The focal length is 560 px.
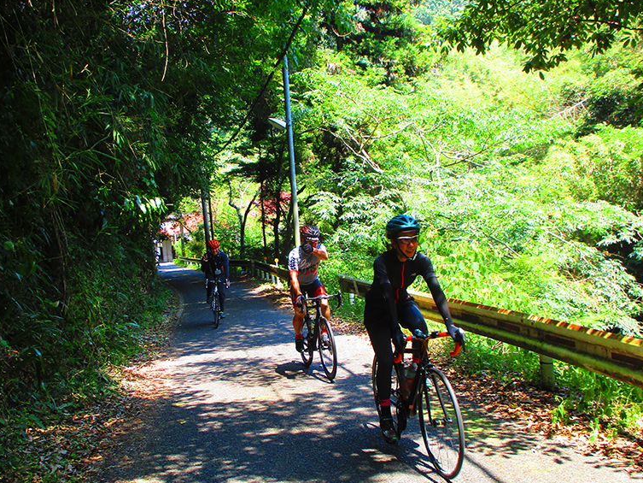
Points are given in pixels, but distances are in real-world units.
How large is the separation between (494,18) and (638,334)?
6211 mm

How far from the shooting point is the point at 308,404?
6.55 meters

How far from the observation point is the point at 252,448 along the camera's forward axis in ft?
17.2

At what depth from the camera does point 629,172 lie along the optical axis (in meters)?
19.1

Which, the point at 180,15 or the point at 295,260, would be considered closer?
the point at 180,15

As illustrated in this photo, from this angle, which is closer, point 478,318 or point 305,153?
point 478,318

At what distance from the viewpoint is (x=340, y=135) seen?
1959cm

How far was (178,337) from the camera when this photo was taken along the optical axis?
12843 millimetres

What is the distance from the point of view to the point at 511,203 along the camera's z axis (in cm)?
1289

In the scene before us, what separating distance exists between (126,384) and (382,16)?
1939 cm

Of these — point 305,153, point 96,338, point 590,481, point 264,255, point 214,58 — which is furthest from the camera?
point 264,255

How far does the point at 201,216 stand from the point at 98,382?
49.8m

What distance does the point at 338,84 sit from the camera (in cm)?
1909

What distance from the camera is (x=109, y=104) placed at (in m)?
7.37

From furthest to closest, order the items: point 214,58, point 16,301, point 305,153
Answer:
point 305,153, point 214,58, point 16,301

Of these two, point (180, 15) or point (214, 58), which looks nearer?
point (180, 15)

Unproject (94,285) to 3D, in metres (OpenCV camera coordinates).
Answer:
(-3.63, 0.71, 8.70)

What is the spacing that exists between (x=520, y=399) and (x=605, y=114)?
67.3ft

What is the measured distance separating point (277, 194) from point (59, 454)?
834 inches

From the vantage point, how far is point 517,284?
11.1 metres

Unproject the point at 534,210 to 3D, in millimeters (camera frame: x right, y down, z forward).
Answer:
(4766, -673, 13026)

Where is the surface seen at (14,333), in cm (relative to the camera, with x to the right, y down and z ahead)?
(-304, 91, 531)

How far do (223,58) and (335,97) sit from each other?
743 cm
